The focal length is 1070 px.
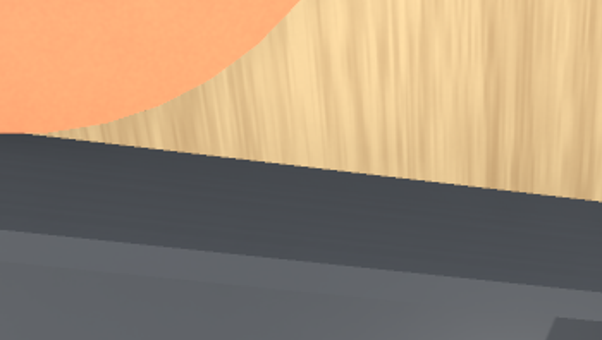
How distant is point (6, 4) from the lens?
13.4 cm

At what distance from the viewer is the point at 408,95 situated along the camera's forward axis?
15.4 centimetres

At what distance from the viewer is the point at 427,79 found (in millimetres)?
154

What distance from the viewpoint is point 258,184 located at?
0.150 metres
